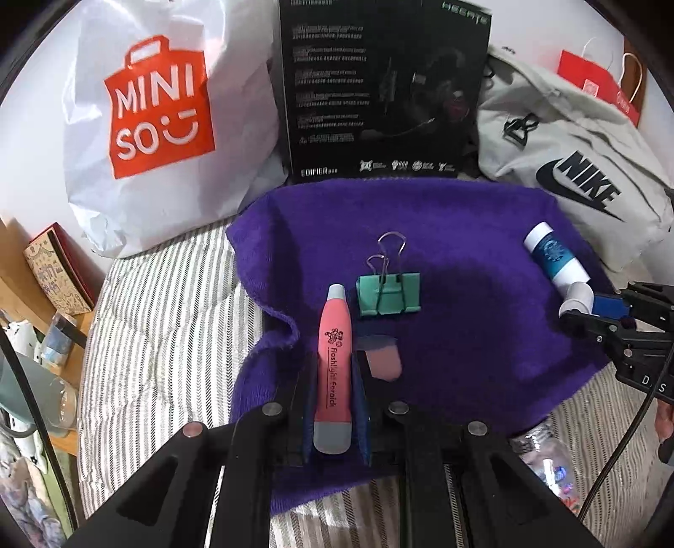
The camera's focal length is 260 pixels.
(1) Answer this for the image: the white Miniso bag near (159, 126) closer to the camera than the striped bed near (159, 321)?
Options: Yes | No
Solution: Yes
(2) What's the range from the camera to the pink flashlight earpick near (334, 353)?
Options: 11.7cm | 21.4cm
Solution: 11.7cm
(3) What's the distance from my viewpoint to the black headset box near (378, 88)?
Options: 9.7cm | 18.6cm | 68.1cm | 35.6cm
Solution: 18.6cm
(4) What distance is the purple towel near (463, 236) from the camera at?
Options: 12.5cm | 37.4cm | 21.7cm | 64.7cm
Solution: 21.7cm
(5) If I'm looking through this camera, how far away is the blue-and-white bottle near (553, 257)?
Options: 26.6cm | 17.2cm
Solution: 17.2cm
(6) please estimate depth for the spot at (346, 439)
Options: 9.8cm | 6.4cm
Solution: 9.8cm
(7) Check: the green binder clip near (388, 295) nearer than 8.2cm to camera?
Options: Yes | No
Solution: No
